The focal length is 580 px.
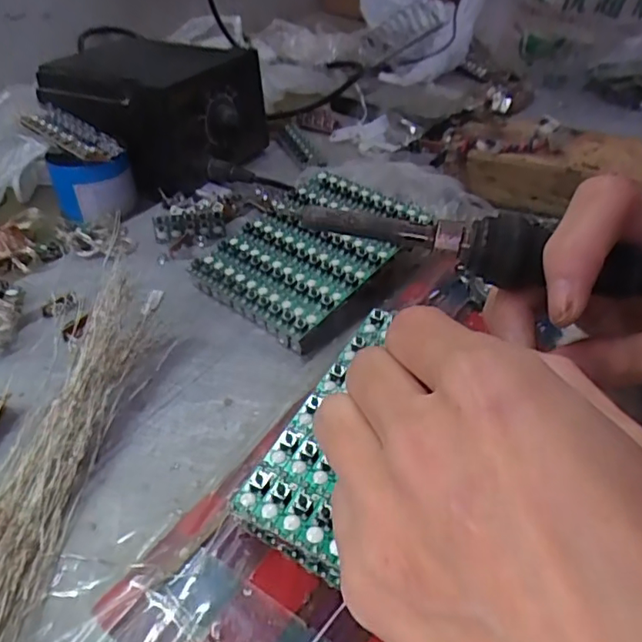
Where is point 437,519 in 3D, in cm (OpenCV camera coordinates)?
(2.3, 3.8, 11.2)

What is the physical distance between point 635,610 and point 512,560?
0.065 ft

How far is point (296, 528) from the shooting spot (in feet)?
0.683

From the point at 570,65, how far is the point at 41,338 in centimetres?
60.9

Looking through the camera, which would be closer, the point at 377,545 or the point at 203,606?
the point at 377,545

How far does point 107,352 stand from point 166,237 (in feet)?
0.457

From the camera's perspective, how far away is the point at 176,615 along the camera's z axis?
0.692 feet

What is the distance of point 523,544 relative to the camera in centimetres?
10.3

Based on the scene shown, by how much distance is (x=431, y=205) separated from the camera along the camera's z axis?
0.381m

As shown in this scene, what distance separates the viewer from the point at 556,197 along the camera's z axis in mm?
427

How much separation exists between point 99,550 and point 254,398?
99mm

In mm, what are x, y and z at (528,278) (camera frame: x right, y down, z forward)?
(67, -14, 185)

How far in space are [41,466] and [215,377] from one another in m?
0.093

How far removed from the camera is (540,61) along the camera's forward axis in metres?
0.636

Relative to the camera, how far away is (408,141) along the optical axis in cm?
51.4

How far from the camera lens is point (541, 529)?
0.336 feet

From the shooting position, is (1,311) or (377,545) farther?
(1,311)

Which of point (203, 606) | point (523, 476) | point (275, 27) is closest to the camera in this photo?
point (523, 476)

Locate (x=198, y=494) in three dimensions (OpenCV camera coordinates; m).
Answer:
(-0.053, 0.075, 0.251)

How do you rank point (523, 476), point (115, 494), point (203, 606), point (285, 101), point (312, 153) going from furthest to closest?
point (285, 101), point (312, 153), point (115, 494), point (203, 606), point (523, 476)

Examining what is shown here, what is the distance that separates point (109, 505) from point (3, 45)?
0.461m

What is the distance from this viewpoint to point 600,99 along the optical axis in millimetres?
655

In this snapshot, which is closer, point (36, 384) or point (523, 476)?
point (523, 476)
